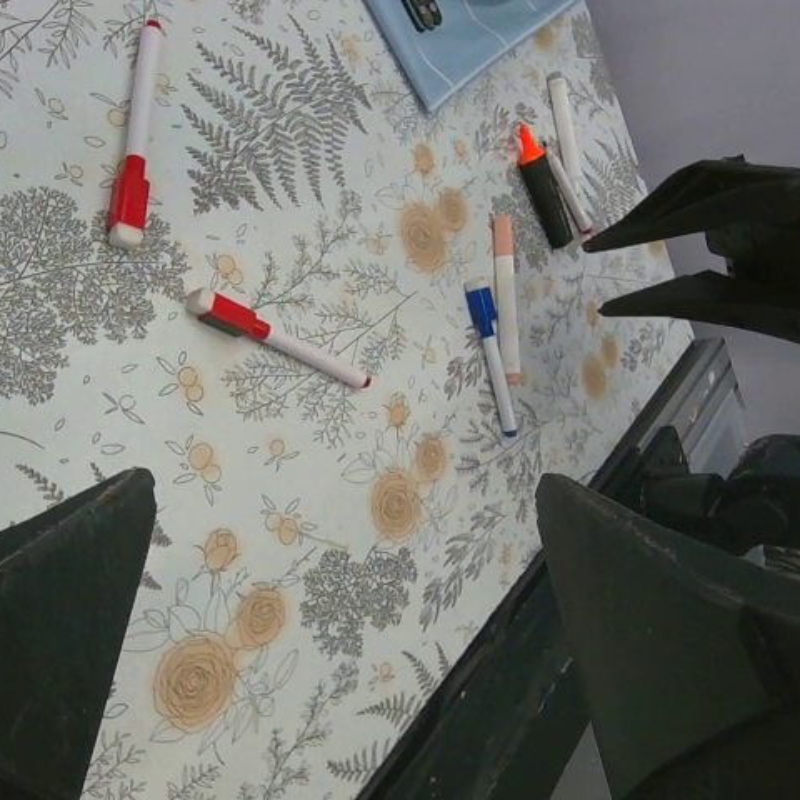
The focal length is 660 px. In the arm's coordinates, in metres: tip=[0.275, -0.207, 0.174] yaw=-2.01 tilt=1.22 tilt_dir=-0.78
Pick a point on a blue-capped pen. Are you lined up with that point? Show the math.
Blue-capped pen: at (480, 295)
Spot straight below the gripper: (87, 509)
Error right in the picture ≈ 0.241 m
Error up in the picture ≈ 0.150 m
Picture right, in the arm's axes = (cos(yaw), sin(yaw)) = (cos(-2.01), sin(-2.01)) = (-0.425, -0.905)
Picture up, in the arm's axes = (-sin(yaw), cos(yaw)) = (0.905, -0.425)
Move = error right × picture right + error up × picture up = 0.241 × (-0.425, -0.905) + 0.150 × (0.905, -0.425) = (0.033, -0.282) m
New position = tip + move = (0.275, -0.207) + (0.033, -0.282) = (0.308, -0.489) m
Distance to move = √(0.033² + (-0.282)²) = 0.284 m
Lined up (within 0.02 m)? 0.284 ≥ 0.02, so no
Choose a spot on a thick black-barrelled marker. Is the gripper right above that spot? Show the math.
Thick black-barrelled marker: at (535, 167)
Spot straight below the gripper: (87, 509)
Error right in the picture ≈ 0.310 m
Error up in the picture ≈ 0.271 m
Picture right, in the arm's axes = (cos(yaw), sin(yaw)) = (cos(-2.01), sin(-2.01)) = (-0.425, -0.905)
Picture up, in the arm's axes = (-sin(yaw), cos(yaw)) = (0.905, -0.425)
Move = error right × picture right + error up × picture up = 0.310 × (-0.425, -0.905) + 0.271 × (0.905, -0.425) = (0.114, -0.396) m
New position = tip + move = (0.275, -0.207) + (0.114, -0.396) = (0.389, -0.603) m
Distance to move = √(0.114² + (-0.396)²) = 0.412 m
Lined up (within 0.02 m)? 0.412 ≥ 0.02, so no
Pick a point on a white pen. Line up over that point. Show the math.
White pen: at (502, 224)
Spot straight below the gripper: (87, 509)
Error right in the picture ≈ 0.271 m
Error up in the picture ≈ 0.213 m
Picture right, in the arm's axes = (cos(yaw), sin(yaw)) = (cos(-2.01), sin(-2.01)) = (-0.425, -0.905)
Picture up, in the arm's axes = (-sin(yaw), cos(yaw)) = (0.905, -0.425)
Move = error right × picture right + error up × picture up = 0.271 × (-0.425, -0.905) + 0.213 × (0.905, -0.425) = (0.078, -0.336) m
New position = tip + move = (0.275, -0.207) + (0.078, -0.336) = (0.353, -0.543) m
Distance to move = √(0.078² + (-0.336)²) = 0.345 m
Lined up before the move (within 0.02 m)? 0.345 ≥ 0.02, so no
